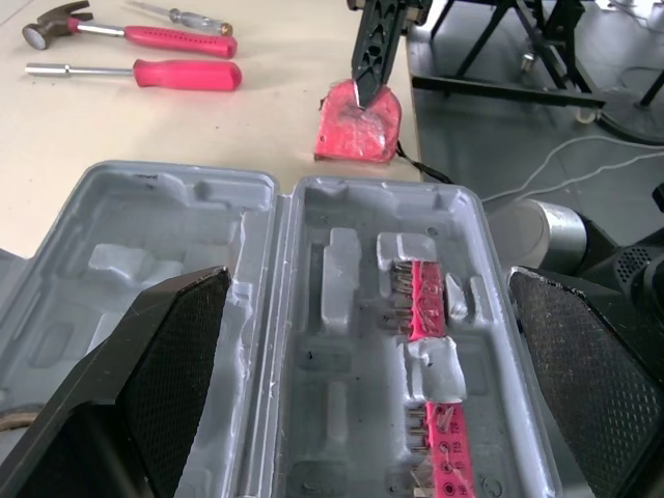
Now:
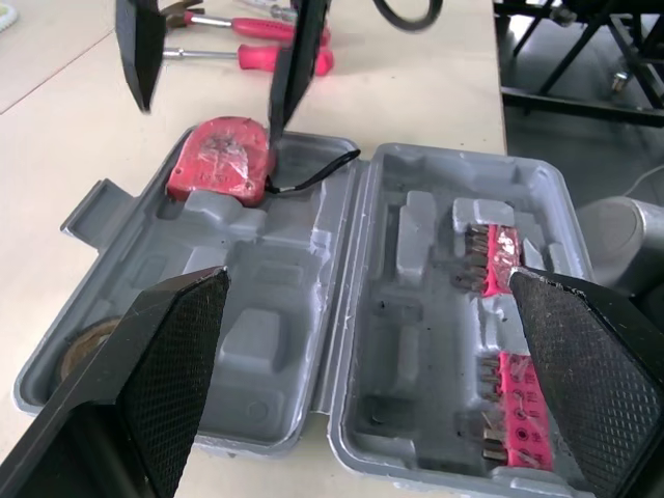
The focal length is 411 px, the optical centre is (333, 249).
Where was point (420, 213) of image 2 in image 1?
[344, 254]
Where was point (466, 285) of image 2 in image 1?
[393, 326]
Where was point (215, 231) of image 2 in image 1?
[126, 291]
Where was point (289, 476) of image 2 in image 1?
out of view
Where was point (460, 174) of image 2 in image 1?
[381, 204]
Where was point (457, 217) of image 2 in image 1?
[380, 254]
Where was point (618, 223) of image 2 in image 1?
[530, 229]
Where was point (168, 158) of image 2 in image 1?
[66, 206]
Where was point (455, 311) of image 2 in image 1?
[383, 358]
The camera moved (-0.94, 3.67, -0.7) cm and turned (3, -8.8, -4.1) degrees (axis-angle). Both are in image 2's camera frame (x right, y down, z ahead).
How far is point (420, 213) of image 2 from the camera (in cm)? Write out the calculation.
In image 1: (344, 254)
Lens distortion: small
With the camera's turn undone = (344, 254) rotated by (-3, 8.8, 4.1) degrees = (407, 279)
Shift in y = 279 − 213 = 66 px
Pixels from centre = 279 − 249 = 30 px
Depth = (focal length × move down − pixels from centre × move ahead) / shift = (411 × 3.67 − 30 × (-0.7)) / 66 = (1508.37 − (-21)) / 66 = 1529.37 / 66 = 23.2 cm
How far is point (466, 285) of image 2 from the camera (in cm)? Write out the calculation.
In image 1: (393, 326)
Lens distortion: small
With the camera's turn undone = (393, 326) rotated by (-3, 8.8, 4.1) degrees = (454, 358)
Shift in y = 358 − 285 = 73 px
Pixels from centre = 358 − 249 = 109 px
Depth = (focal length × move down − pixels from centre × move ahead) / shift = (411 × 3.67 − 109 × (-0.7)) / 73 = (1508.37 − (-76.3)) / 73 = 1584.67 / 73 = 21.7 cm
